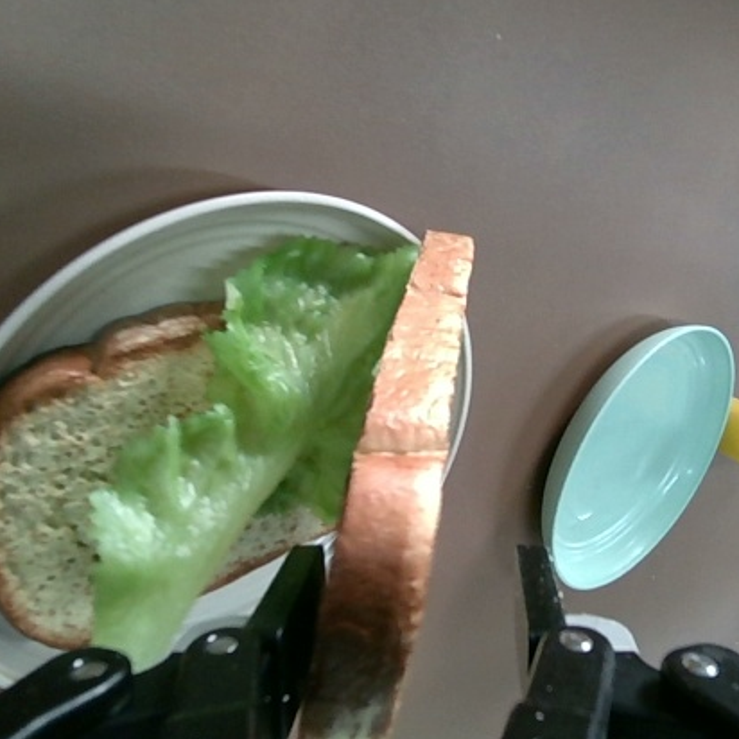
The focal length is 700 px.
Measured from the fingertips, the bread slice at (372, 608) is 2 in away.
Relative to the jaws, the side-to-side position of the mint-green plate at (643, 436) is 5 in to the right.
The approach depth from the fingertips to the mint-green plate is about 13 in.
